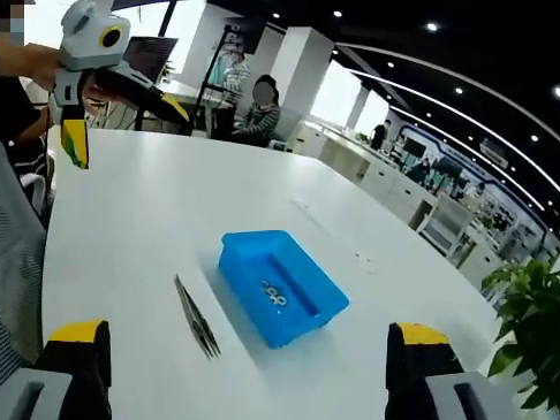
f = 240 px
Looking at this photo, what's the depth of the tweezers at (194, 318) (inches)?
That's 9.8 inches.
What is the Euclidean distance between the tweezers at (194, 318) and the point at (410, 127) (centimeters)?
They're about 698.4 centimeters apart.
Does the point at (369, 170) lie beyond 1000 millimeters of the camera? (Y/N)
Y
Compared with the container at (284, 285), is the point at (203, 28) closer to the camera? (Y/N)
N
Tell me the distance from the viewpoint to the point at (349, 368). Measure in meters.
0.265 meters, roughly.
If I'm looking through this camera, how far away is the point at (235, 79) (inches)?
Roughly 87.8 inches.
